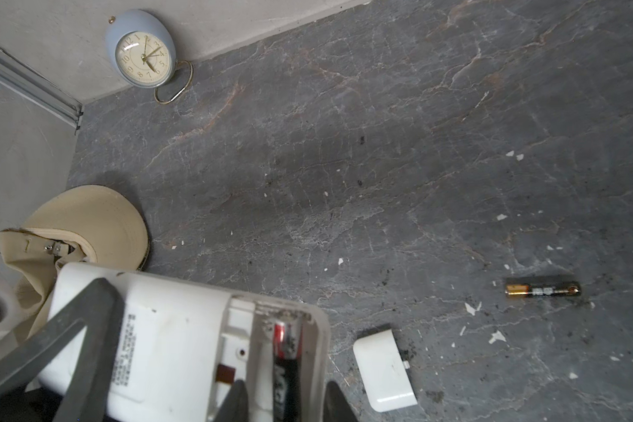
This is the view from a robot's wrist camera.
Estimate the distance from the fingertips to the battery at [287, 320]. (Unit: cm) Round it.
Approximately 2 cm.
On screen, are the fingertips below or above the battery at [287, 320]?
Below.
